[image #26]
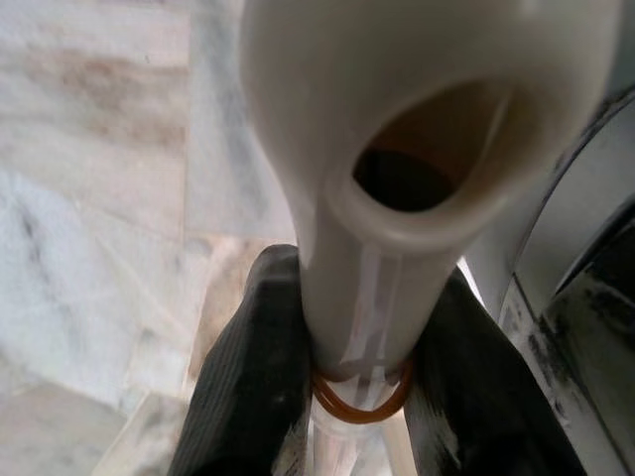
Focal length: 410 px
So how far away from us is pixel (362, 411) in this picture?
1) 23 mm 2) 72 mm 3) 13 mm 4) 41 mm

2) 72 mm

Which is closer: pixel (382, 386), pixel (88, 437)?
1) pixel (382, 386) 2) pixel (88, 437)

1) pixel (382, 386)

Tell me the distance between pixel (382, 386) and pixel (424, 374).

8 mm

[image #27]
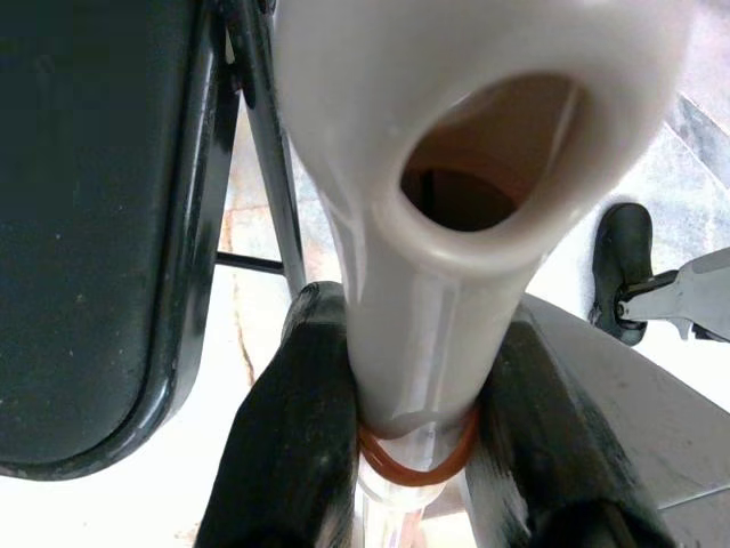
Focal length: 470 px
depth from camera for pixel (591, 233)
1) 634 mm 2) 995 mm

1) 634 mm

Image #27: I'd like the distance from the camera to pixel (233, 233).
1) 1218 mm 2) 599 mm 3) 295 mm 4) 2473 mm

2) 599 mm

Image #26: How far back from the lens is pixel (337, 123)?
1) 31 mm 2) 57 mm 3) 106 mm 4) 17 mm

2) 57 mm

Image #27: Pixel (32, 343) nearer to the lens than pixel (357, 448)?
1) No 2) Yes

1) No

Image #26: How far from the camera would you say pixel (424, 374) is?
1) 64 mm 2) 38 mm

1) 64 mm

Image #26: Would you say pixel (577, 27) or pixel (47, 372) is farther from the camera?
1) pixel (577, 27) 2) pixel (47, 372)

2) pixel (47, 372)

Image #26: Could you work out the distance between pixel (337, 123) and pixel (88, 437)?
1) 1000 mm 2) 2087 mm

1) 1000 mm

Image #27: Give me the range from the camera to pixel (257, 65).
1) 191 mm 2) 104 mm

1) 191 mm

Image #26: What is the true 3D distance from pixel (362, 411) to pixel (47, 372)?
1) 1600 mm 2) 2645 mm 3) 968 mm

3) 968 mm

